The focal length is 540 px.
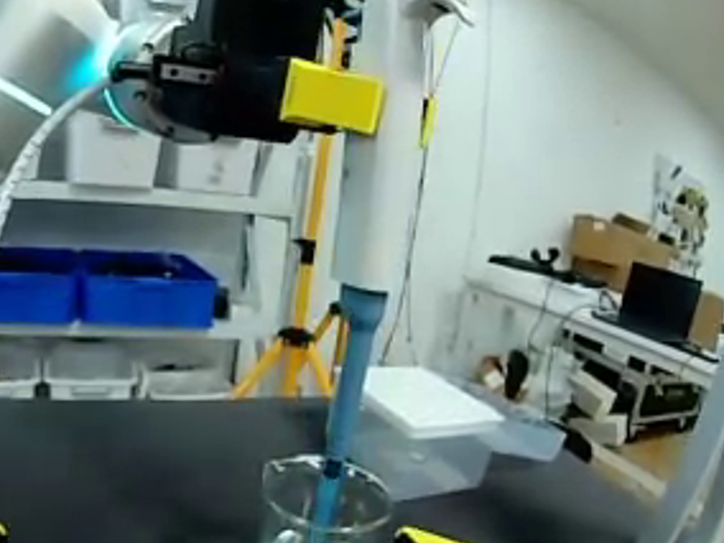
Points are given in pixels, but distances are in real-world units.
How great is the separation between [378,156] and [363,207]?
0.02m

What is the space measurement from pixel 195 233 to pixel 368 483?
6.568ft

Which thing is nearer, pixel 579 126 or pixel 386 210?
pixel 386 210

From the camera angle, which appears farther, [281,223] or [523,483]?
[281,223]

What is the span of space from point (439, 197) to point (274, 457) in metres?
2.38

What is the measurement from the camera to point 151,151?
1.43 meters

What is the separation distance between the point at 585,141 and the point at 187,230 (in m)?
2.58

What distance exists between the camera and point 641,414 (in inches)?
113.24

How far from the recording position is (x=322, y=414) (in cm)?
53.3

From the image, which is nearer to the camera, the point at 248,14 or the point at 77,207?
the point at 248,14

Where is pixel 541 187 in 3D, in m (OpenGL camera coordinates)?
(1.093, 0.513, -3.082)

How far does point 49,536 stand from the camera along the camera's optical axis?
0.25 metres

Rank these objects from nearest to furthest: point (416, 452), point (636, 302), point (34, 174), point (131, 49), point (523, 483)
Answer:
point (131, 49) → point (416, 452) → point (523, 483) → point (34, 174) → point (636, 302)

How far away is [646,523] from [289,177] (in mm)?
1938

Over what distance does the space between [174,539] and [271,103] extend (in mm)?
259

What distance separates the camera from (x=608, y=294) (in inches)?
83.75

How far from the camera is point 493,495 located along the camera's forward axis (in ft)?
1.38

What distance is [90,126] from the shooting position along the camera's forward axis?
1314 mm

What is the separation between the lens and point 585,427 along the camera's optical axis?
2.67 meters

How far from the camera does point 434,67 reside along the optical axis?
100.04 inches

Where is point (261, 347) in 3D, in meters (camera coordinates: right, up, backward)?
(-0.388, -0.295, -2.045)

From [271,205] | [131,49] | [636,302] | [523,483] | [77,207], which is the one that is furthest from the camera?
[636,302]

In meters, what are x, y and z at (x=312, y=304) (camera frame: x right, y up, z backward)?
(-0.220, -0.146, -2.375)
